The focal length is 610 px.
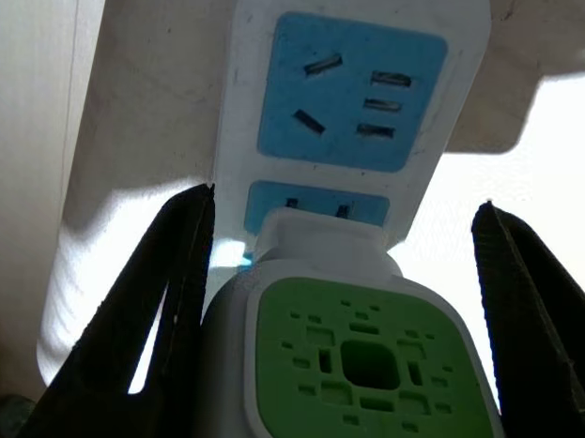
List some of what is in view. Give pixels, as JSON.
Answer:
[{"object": "white power strip", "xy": [348, 14]}]

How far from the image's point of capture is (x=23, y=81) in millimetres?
1053

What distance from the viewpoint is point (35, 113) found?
3.596 ft

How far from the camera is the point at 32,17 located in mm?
983

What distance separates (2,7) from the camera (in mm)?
971

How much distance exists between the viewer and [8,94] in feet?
3.506

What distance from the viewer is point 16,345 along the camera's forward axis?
4.937 ft

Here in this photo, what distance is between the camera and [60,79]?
1.052 metres

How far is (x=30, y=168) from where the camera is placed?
117.2 cm
